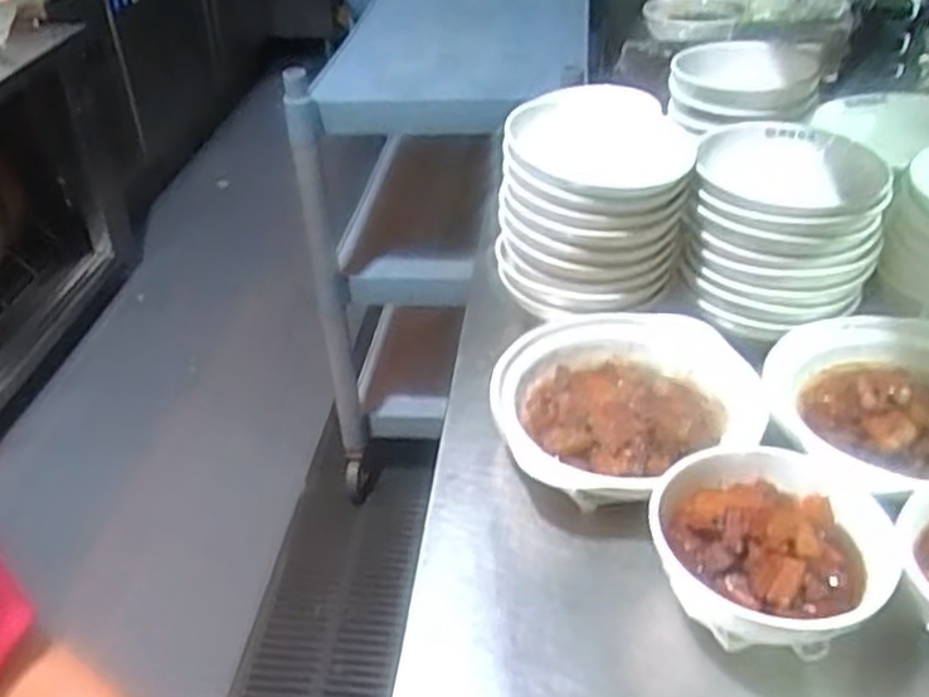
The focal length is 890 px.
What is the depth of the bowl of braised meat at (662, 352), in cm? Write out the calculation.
Edges: (489, 408), (767, 408)
True size: about 27.5 cm
Size in the image = 767 - 489 = 278 px
Distance = focal length * true size / size in the image = 890 * 27.5 / 278 = 88.0 cm
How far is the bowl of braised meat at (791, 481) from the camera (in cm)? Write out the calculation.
Edges: (655, 549), (900, 549)
True size: about 19.4 cm
Size in the image = 900 - 655 = 245 px
Distance = focal length * true size / size in the image = 890 * 19.4 / 245 = 70.5 cm
